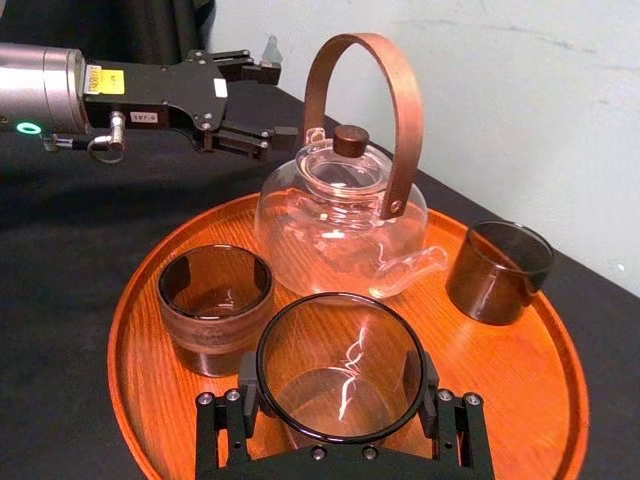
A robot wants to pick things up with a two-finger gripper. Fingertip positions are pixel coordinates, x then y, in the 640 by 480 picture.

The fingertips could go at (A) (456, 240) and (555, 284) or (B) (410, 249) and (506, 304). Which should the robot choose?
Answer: A

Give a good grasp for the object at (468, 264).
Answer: [[446, 250], [554, 295]]

